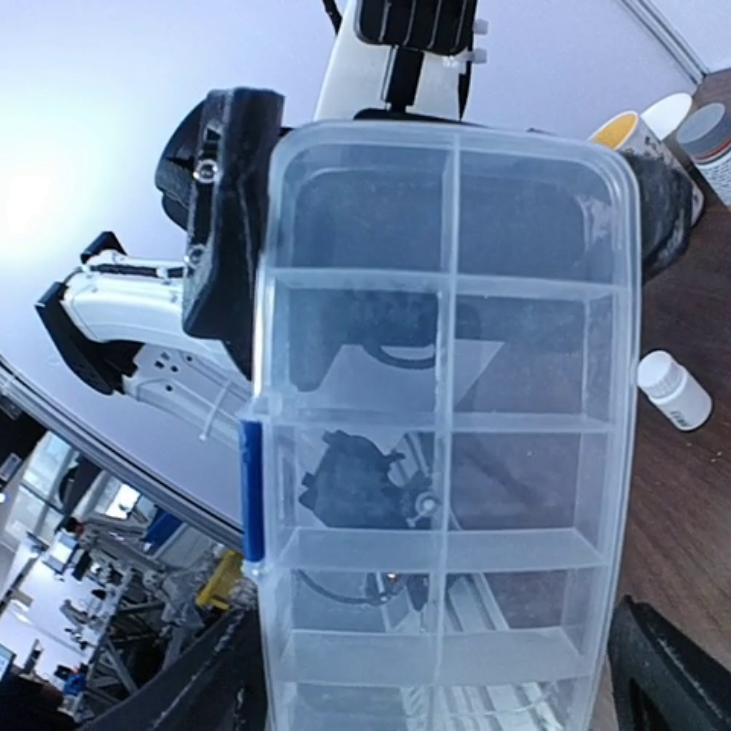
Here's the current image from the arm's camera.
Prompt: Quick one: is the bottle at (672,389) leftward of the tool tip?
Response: No

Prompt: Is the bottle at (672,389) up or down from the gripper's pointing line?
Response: Down

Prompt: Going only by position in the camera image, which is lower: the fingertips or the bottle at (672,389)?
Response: The fingertips

